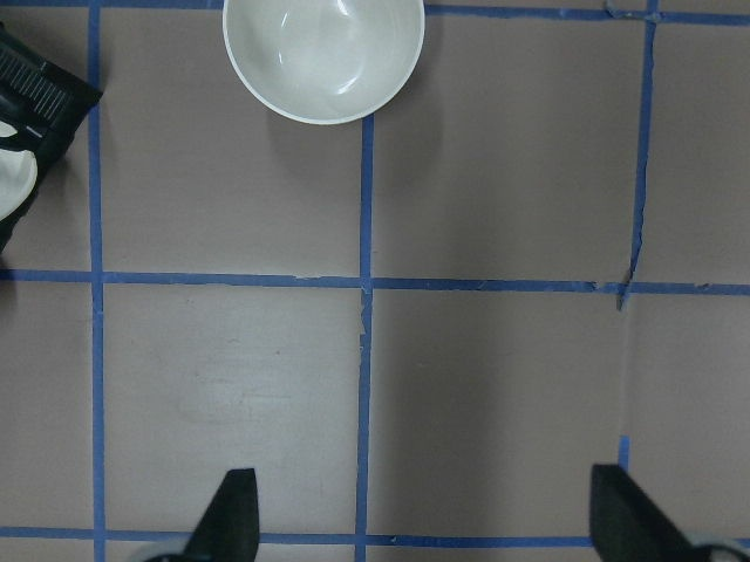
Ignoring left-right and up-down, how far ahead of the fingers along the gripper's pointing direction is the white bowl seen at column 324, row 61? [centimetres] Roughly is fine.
The axial distance from the jaws to the white bowl seen at column 324, row 61 is 33cm.
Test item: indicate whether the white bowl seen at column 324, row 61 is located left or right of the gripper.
In the photo, the white bowl seen at column 324, row 61 is found to the left of the gripper.
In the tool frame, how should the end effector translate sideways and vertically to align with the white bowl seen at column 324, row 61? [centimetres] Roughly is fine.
The in-plane displacement from the gripper axis to the white bowl seen at column 324, row 61 amounts to 6cm left and 21cm up.
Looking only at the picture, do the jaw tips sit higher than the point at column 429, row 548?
Yes.
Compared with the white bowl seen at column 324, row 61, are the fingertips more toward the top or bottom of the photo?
The fingertips are closer to the bottom edge than the white bowl seen at column 324, row 61.
